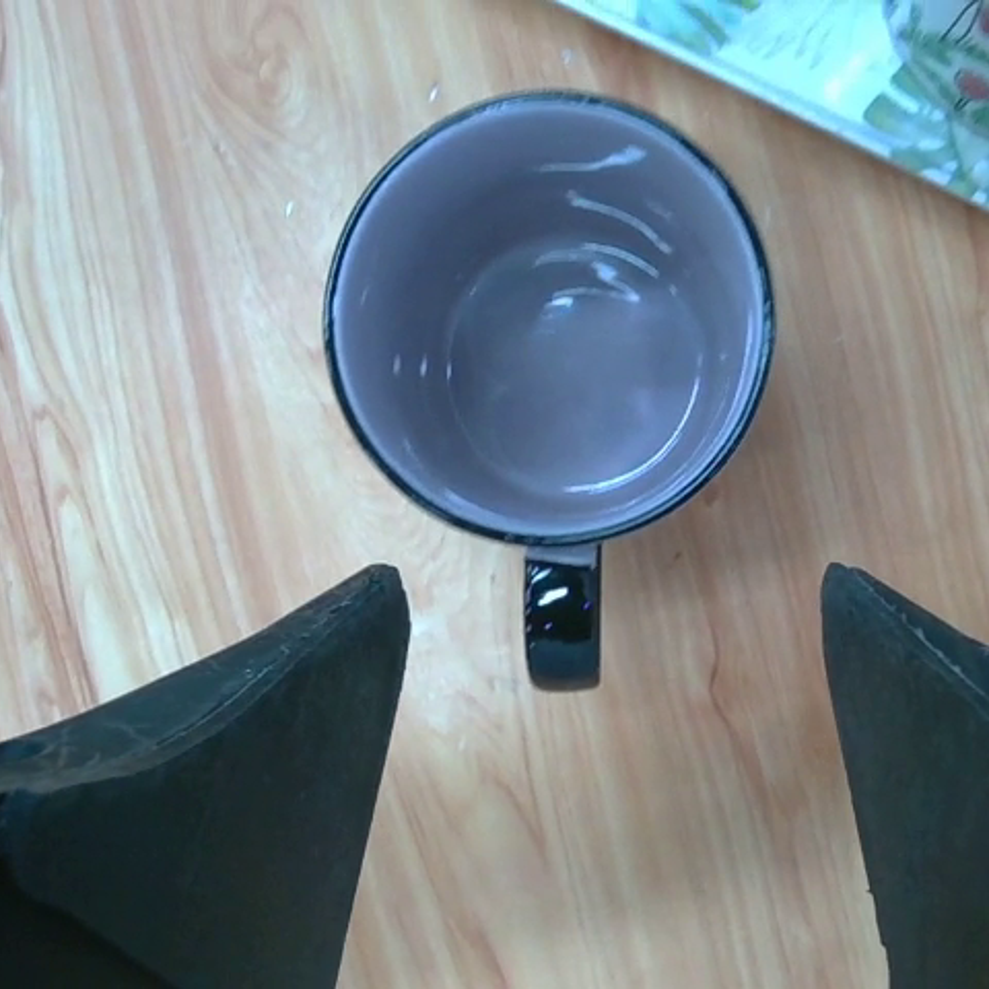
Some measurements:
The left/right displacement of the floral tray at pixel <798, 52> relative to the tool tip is 0.057m right.
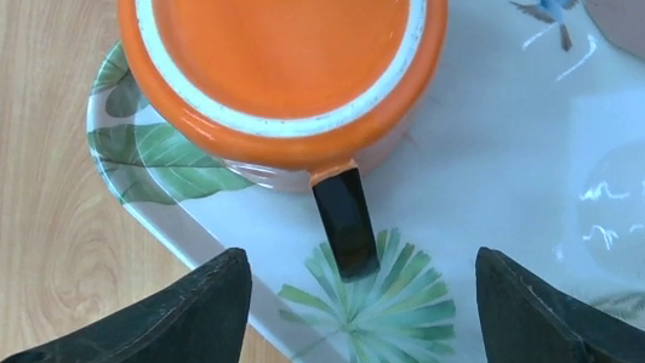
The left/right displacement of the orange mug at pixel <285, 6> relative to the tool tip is 0.013m left.
